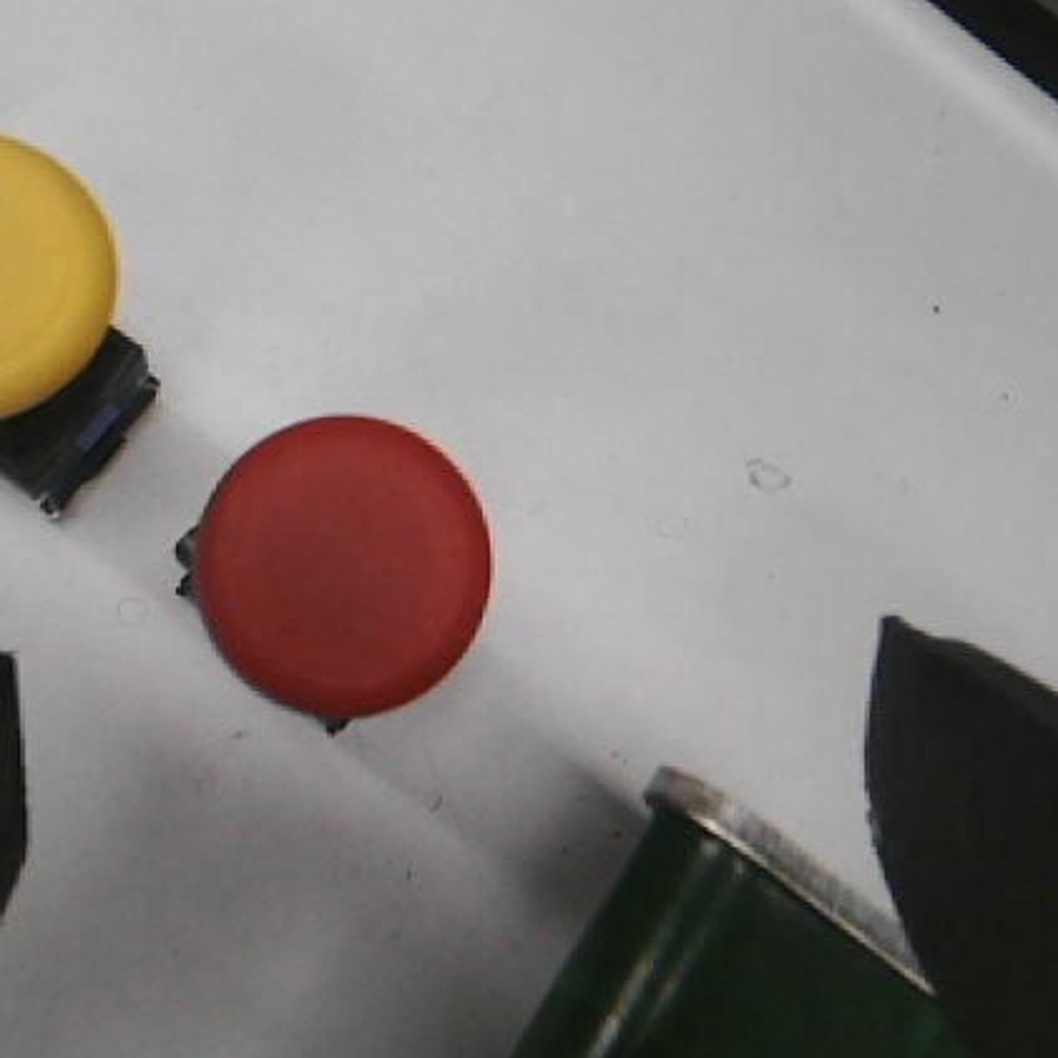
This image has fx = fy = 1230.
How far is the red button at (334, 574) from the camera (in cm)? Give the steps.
Real span ≈ 3.8 cm
Edge pixels: (237, 672), (448, 460)
Span in the image = sqrt((448 - 237)^2 + (672 - 460)^2) = 299 px
Distance from the camera = focal length * real span / span in the image = 1230 * 3.8 / 299 = 15.6 cm
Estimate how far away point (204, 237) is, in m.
0.24
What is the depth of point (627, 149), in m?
0.26
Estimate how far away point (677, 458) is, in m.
0.25
